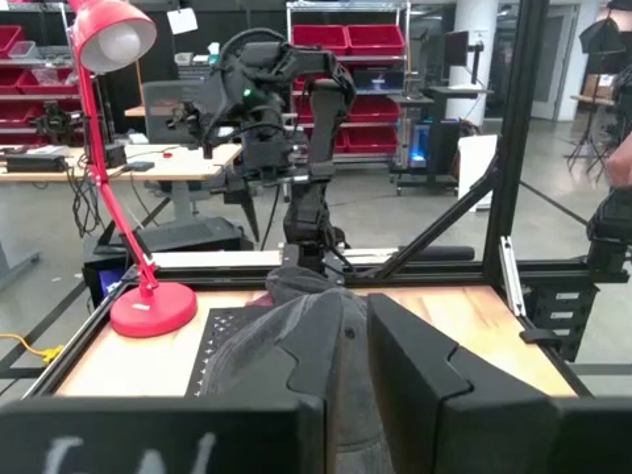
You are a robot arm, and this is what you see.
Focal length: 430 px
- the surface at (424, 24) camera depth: 386.3 centimeters
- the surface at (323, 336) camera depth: 7.9 centimeters
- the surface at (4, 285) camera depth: 265.7 centimeters
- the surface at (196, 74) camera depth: 360.3 centimeters
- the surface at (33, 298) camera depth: 253.3 centimeters
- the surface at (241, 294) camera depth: 83.9 centimeters
